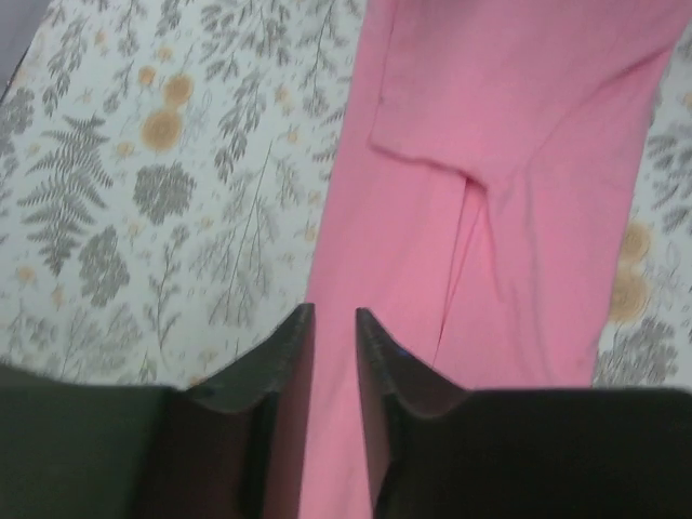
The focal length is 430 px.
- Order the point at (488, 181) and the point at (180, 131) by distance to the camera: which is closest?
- the point at (488, 181)
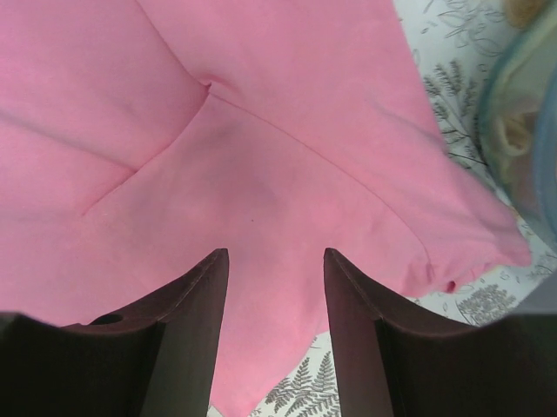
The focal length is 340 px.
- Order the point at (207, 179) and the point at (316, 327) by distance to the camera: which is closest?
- the point at (207, 179)
